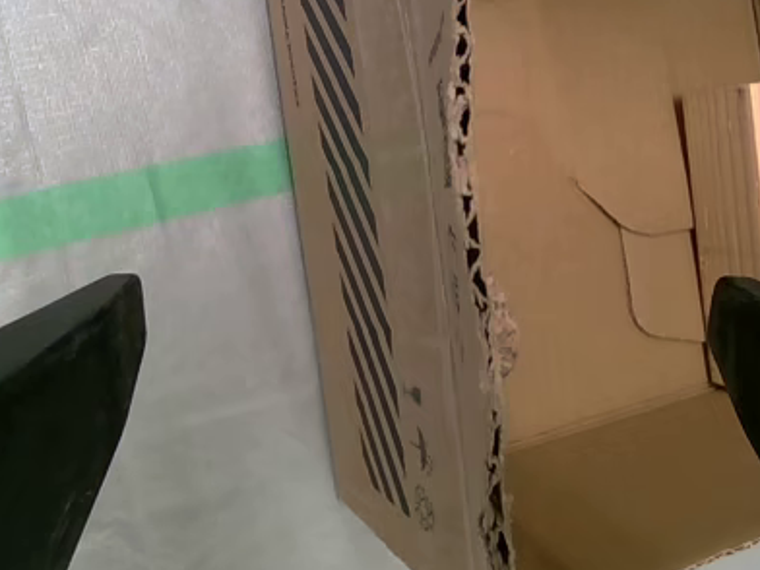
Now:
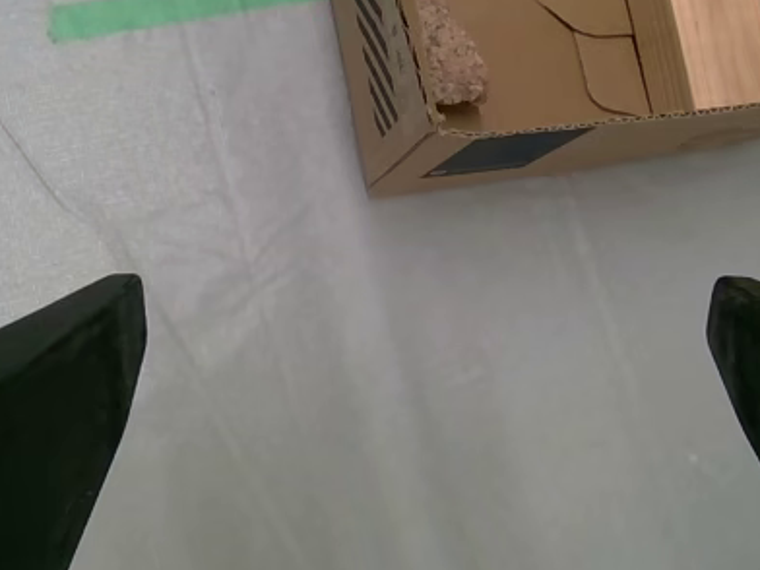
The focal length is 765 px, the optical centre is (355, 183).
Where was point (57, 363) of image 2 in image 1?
on the gripper
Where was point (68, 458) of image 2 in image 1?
on the gripper
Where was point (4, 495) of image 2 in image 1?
on the gripper
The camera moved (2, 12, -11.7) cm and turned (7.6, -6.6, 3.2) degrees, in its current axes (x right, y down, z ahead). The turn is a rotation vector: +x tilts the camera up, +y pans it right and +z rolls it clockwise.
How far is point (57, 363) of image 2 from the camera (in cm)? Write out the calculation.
In image 1: it moves with the camera, so can't triangulate
Depth ≈ 8.1 cm
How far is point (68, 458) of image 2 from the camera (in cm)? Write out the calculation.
In image 1: it moves with the camera, so can't triangulate
Depth ≈ 8.4 cm
